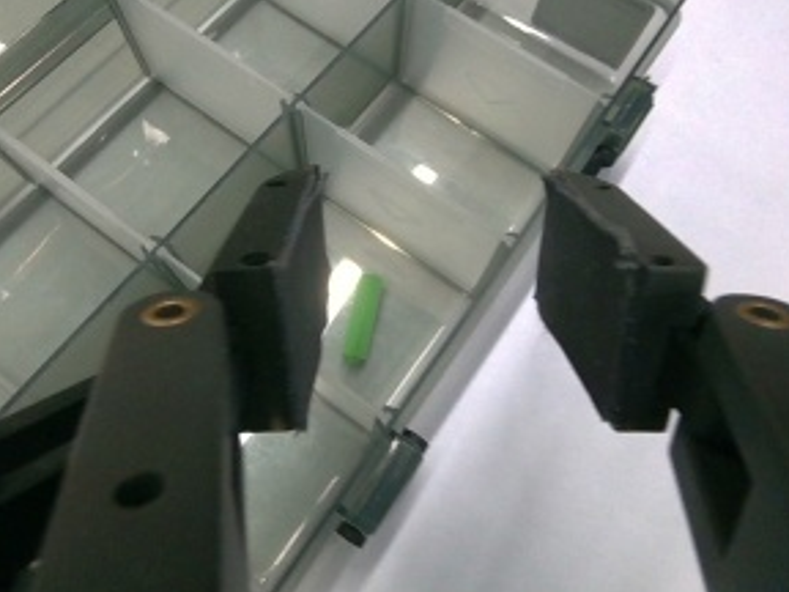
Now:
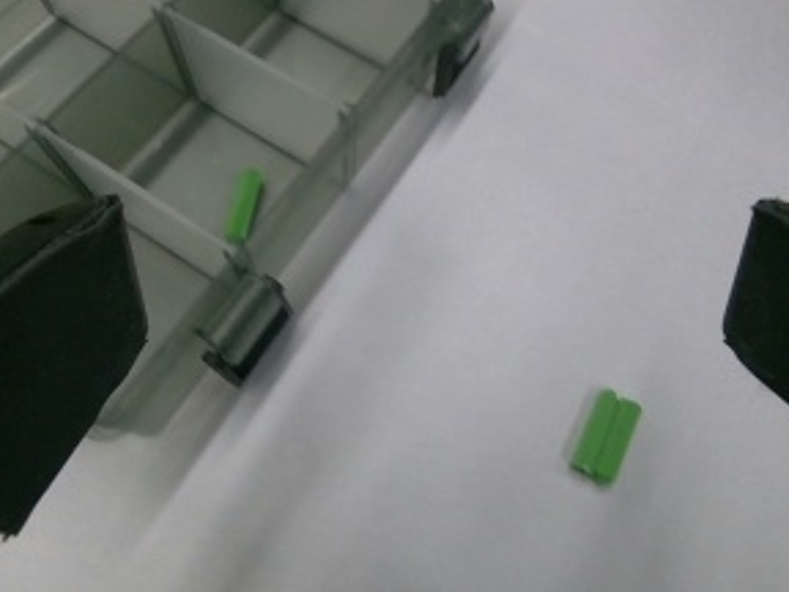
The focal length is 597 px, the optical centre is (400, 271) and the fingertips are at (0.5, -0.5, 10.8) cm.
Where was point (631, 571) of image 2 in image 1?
out of view
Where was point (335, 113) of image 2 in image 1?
[495, 240]
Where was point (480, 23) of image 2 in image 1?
[640, 122]
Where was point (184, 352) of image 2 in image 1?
[322, 528]
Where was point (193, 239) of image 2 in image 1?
[351, 402]
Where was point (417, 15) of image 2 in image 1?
[580, 116]
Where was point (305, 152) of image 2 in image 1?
[449, 268]
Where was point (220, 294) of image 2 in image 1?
[366, 464]
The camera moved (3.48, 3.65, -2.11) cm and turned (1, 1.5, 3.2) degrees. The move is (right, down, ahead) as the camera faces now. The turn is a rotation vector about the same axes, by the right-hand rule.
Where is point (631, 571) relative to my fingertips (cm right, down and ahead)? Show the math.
Same point in image 1: out of view, so can't triangulate
Estimated depth ≈ 16.0 cm
Right of the camera = (x − centre x) × depth / focal length = (631 − 400) × 16.0 / 597 = 6.2 cm
Down from the camera = (y − centre y) × depth / focal length = (571 − 271) × 16.0 / 597 = 8.0 cm
From the fingertips = (right, down, depth) − fingertips = (6.2, 8.0, 16.0) − (0.5, -0.5, 10.8) = (5.7, 8.5, 5.2) cm
Between the fingers? no
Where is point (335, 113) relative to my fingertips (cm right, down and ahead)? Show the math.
Same point in image 1: (495, 240)
Lens distortion: small
With the camera's turn undone = (495, 240) rotated by (-1, -1.5, -3.2) degrees = (477, 246)
Disparity in x = 477 − 335 = 142 px
Pixels from centre = 477 − 400 = 77 px
Depth = (focal length × move right − pixels from centre × move ahead) / disparity = (597 × 3.48 − 77 × (-2.11)) / 142 = (2077.56 − (-162.47)) / 142 = 2240.03 / 142 = 15.8 cm
Right of the camera = (x − centre x) × depth / focal length = (335 − 400) × 15.8 / 597 = -1.7 cm
Down from the camera = (y − centre y) × depth / focal length = (113 − 271) × 15.8 / 597 = -4.2 cm
From the fingertips = (right, down, depth) − fingertips = (-1.7, -4.2, 15.8) − (0.5, -0.5, 10.8) = (-2.2, -3.7, 5.0) cm
Between the fingers? no
